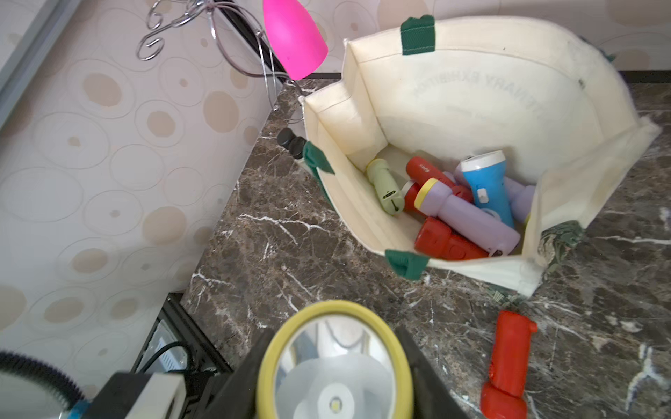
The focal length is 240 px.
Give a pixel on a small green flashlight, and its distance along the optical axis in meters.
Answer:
(385, 189), 0.382 meters

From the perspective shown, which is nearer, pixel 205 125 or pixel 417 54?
pixel 417 54

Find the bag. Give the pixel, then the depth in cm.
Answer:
(482,91), 28.2 cm

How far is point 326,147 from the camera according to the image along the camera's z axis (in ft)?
1.068

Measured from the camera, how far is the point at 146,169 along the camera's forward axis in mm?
574

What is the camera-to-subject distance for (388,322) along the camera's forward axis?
0.393 meters

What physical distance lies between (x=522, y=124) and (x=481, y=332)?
263 millimetres

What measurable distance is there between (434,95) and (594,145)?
0.614 feet

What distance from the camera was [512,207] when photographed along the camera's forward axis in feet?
0.985

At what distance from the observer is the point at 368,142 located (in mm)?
405

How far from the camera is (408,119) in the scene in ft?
1.297

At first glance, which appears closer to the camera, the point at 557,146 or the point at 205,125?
the point at 557,146

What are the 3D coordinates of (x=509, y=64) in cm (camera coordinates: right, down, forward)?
(18.0, -13.8, 24.1)

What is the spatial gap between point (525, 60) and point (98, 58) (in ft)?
2.322

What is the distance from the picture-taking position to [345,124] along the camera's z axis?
35.3 centimetres

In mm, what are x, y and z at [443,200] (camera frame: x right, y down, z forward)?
(143, -9, 307)

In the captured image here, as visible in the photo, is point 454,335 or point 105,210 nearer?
point 454,335

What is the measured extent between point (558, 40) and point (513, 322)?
0.288m

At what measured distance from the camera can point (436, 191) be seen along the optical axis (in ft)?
1.010

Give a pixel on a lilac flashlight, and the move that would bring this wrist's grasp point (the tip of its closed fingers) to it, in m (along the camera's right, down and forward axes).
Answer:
(469, 214), offset (0.166, -0.043, 0.195)

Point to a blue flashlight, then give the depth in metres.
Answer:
(486, 181), 0.289 metres
